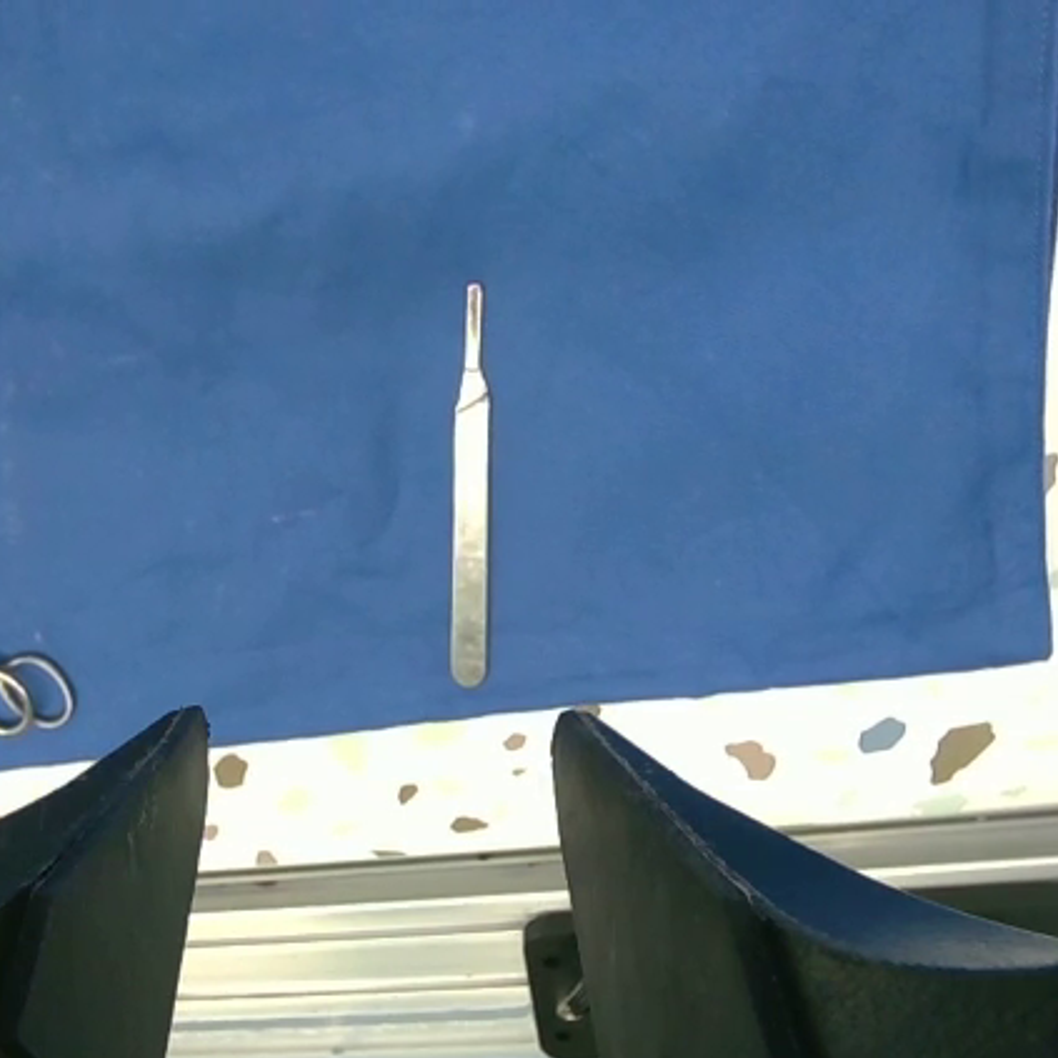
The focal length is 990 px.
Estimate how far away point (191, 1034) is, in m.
0.420
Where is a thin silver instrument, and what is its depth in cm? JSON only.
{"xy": [471, 481], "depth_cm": 28.8}
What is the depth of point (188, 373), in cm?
28.0
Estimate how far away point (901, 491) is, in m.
0.269
